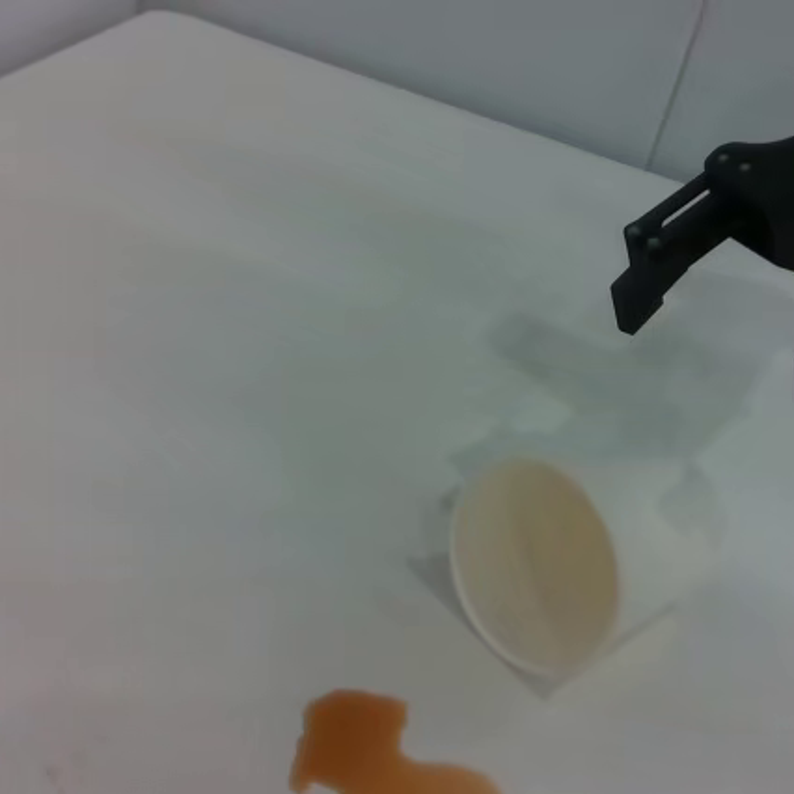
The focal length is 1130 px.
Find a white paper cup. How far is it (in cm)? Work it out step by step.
Position in the image: (569, 554)
Endpoints: (517, 459), (632, 631)
Apparent size = √((632 − 517)² + (631 − 459)²) = 207 px
Real size ≈ 7.8 cm
Distance from the camera = focal length × real size ÷ apparent size = 1130 × 7.8 ÷ 207 = 42.6 cm
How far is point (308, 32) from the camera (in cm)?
83.0
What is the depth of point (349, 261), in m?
0.588
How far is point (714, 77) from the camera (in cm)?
78.8
